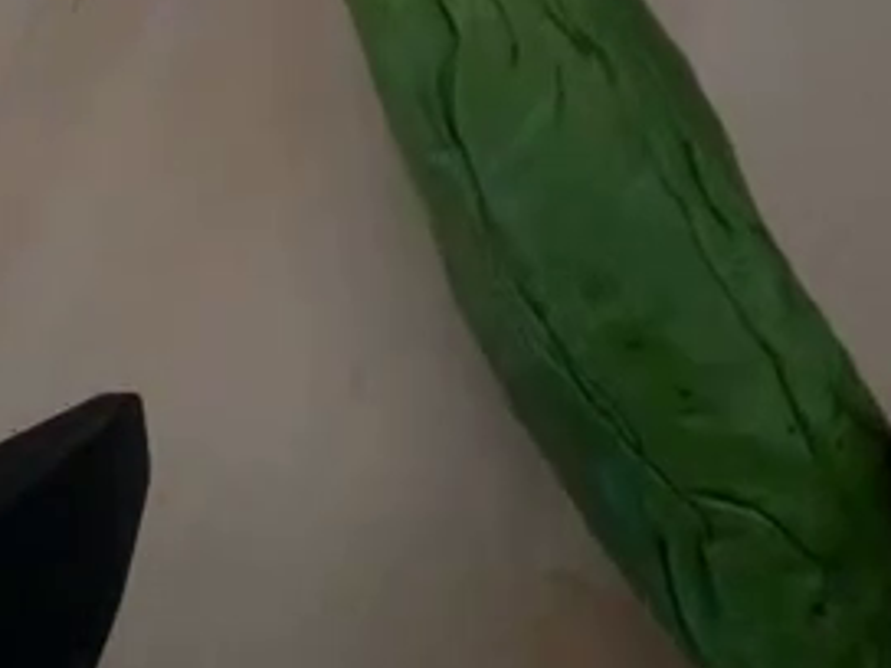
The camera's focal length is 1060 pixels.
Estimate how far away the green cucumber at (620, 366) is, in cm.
10.4
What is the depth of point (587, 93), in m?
0.101
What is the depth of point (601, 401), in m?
0.100
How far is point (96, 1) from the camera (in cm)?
13.8
